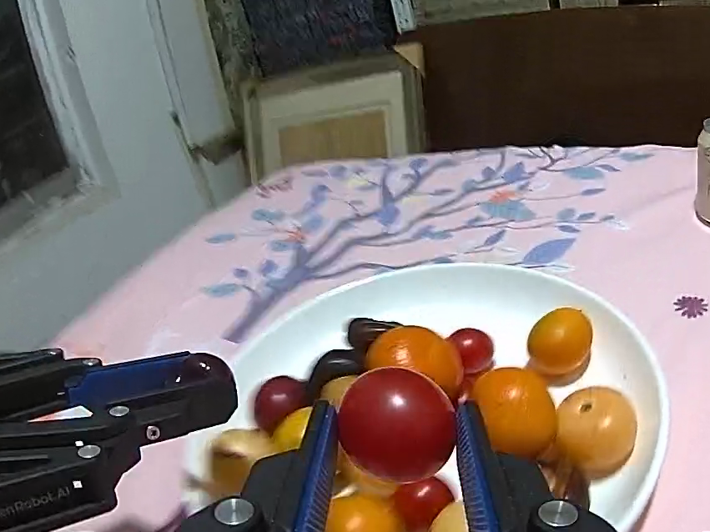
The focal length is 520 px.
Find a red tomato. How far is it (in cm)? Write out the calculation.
Position in the image: (396, 424)
Endpoints: (396, 367), (396, 481)
Size in the image = 481 - 367 = 114 px
Real size: about 2.8 cm
Depth = focal length * real size / size in the image = 520 * 2.8 / 114 = 12.8 cm
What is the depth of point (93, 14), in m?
1.143
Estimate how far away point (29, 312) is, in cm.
111.2
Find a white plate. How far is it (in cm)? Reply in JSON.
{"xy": [499, 299], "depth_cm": 34.4}
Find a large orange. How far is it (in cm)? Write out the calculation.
Position in the image: (415, 348)
Endpoints: (374, 340), (462, 372)
Size in the image = sqrt((462 - 374)^2 + (372 - 340)^2) = 94 px
Real size: about 4.5 cm
Depth = focal length * real size / size in the image = 520 * 4.5 / 94 = 24.9 cm
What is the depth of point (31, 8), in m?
1.028
